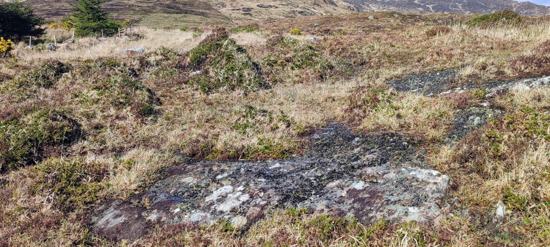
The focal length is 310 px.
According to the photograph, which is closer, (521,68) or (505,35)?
(521,68)

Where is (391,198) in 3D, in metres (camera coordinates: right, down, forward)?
(1.73, 1.10, 4.36)

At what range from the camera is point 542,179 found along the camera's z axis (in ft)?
13.3

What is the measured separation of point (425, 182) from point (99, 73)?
13.0 m

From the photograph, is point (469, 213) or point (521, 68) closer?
point (469, 213)

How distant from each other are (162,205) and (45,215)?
174cm

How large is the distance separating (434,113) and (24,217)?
7.94 meters

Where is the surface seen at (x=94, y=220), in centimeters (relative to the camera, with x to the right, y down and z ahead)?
(-278, 150, 509)

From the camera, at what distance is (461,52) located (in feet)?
38.3

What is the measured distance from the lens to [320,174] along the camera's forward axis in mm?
5507

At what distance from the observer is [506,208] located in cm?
385

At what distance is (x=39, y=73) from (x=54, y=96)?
299 centimetres

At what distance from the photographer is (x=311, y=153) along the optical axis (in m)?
6.70

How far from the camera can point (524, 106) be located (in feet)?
19.6

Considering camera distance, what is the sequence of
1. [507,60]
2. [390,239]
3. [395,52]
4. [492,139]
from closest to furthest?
[390,239] → [492,139] → [507,60] → [395,52]

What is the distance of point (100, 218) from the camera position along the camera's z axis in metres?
5.13

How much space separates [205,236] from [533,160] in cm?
502

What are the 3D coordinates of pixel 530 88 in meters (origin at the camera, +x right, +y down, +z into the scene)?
(6.08, -0.83, 6.66)

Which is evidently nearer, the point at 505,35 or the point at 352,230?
the point at 352,230

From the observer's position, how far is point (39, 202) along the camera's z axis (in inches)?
211

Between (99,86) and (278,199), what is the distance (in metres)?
8.63

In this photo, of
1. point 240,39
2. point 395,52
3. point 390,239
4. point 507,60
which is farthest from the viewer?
point 240,39

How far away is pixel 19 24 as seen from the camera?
35.3 metres
